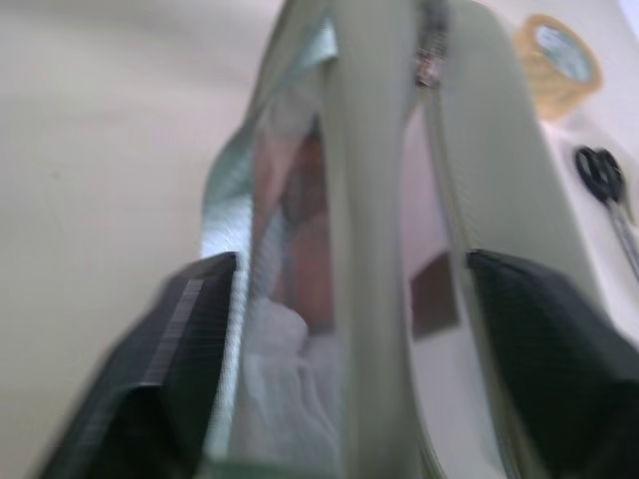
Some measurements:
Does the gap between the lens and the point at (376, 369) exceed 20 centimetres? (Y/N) N.
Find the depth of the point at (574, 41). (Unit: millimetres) 412 millimetres.
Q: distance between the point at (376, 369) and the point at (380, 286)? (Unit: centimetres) 1.7 centimetres.
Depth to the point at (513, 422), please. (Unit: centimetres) 7.8 centimetres.
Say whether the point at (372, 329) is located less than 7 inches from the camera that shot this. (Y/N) Y.
